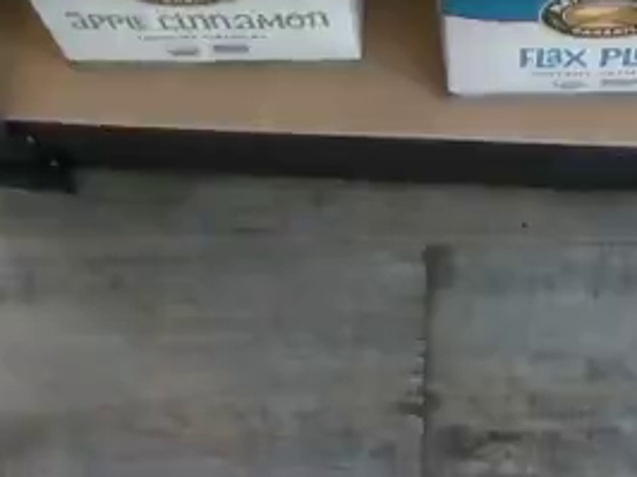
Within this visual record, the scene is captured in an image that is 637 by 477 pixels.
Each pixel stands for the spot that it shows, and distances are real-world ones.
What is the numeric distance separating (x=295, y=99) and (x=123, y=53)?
7.3 centimetres

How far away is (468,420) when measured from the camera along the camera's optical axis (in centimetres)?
66.5

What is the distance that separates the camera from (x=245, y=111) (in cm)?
63.3

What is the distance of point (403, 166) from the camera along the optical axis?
0.672 meters

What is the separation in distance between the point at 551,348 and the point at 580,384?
0.022m

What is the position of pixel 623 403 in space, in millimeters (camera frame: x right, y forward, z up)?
(142, 658, -76)

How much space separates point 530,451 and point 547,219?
112 mm

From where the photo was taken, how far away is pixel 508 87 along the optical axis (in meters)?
0.604

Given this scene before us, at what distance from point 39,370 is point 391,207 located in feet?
0.602

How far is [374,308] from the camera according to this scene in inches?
26.96

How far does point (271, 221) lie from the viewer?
702 mm

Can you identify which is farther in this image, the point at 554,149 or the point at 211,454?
the point at 211,454

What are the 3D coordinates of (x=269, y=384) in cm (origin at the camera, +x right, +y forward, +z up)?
(-2.3, 68.2, -6.9)

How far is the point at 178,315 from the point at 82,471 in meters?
0.085

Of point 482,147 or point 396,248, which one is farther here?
point 396,248

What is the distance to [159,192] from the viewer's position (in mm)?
713

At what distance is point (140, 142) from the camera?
0.660 metres

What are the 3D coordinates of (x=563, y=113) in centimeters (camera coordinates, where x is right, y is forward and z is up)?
(10.5, 61.7, 5.4)

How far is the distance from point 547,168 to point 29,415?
268 mm

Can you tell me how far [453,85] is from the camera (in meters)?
0.607
